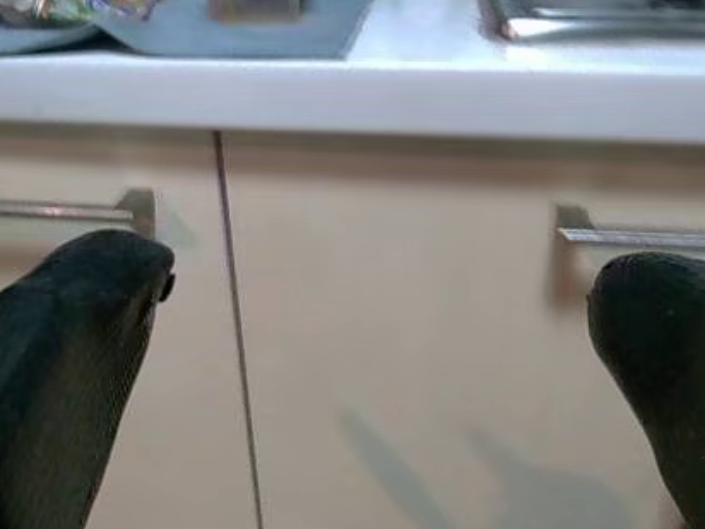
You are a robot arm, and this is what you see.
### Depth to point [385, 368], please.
44.8 cm

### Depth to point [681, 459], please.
8.8 cm

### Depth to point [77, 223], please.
41.1 cm

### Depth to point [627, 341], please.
9.8 cm

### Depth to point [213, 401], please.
48.8 cm

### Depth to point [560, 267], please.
38.8 cm

